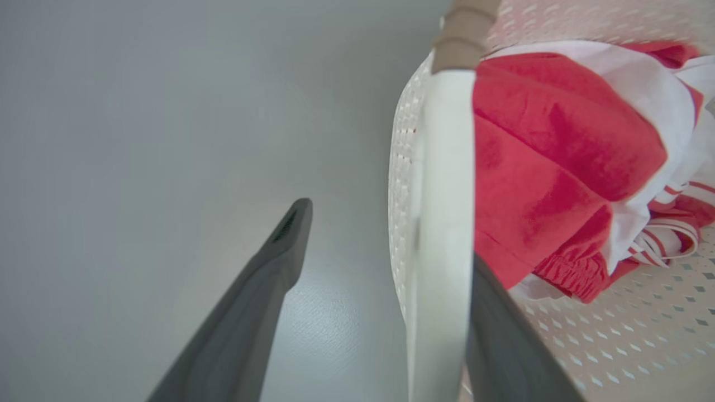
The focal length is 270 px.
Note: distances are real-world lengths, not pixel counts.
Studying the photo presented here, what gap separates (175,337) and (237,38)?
25.8 cm

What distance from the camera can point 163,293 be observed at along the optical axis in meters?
0.229

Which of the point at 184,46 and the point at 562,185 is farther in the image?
the point at 184,46

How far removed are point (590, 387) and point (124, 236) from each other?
0.355 m

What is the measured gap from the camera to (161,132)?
0.210m

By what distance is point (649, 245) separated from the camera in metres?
0.194

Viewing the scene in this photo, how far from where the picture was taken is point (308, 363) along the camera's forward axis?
0.235 m

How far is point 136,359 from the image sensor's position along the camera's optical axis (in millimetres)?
230

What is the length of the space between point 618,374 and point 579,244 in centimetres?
11.4

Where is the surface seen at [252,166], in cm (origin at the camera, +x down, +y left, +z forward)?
(-2.0, 8.5, 21.9)

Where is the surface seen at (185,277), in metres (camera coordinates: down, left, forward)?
(0.074, 0.147, 0.228)

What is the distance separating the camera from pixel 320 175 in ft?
0.728

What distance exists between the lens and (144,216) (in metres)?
0.219

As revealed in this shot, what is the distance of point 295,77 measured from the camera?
0.690 feet

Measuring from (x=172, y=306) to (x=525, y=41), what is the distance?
33.4cm

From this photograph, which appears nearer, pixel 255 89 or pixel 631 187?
pixel 631 187
